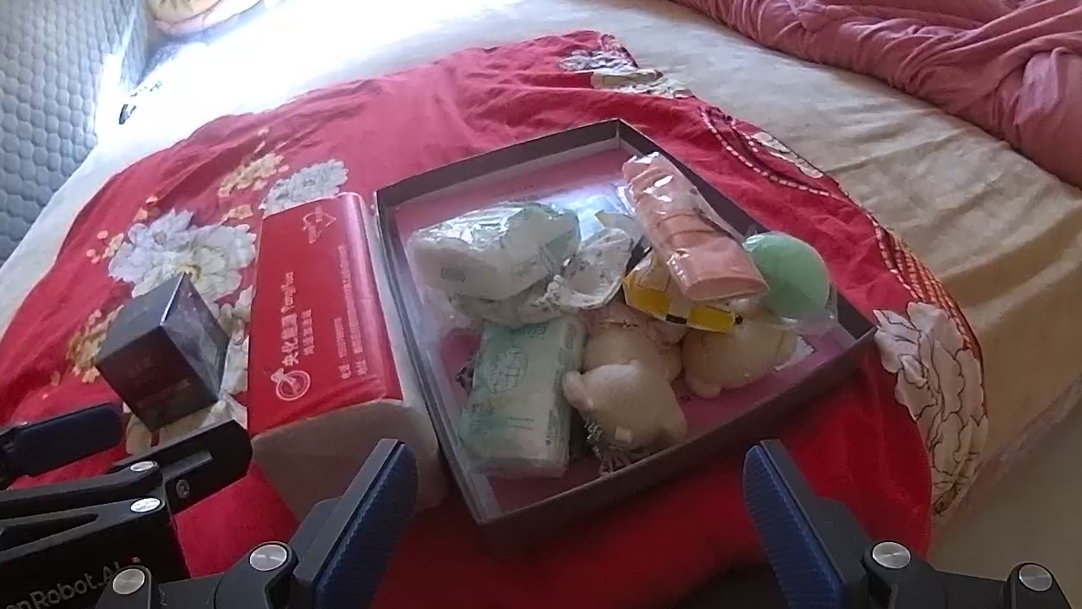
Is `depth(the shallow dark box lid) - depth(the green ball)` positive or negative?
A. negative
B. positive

B

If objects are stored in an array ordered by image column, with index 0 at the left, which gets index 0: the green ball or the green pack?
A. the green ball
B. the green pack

B

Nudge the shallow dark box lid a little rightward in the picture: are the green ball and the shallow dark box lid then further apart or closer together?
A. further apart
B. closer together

B

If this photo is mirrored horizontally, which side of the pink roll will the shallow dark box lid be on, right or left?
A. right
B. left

A

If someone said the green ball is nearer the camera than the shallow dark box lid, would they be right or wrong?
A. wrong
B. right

B

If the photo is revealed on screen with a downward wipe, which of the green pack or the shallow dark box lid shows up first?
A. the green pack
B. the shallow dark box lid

B

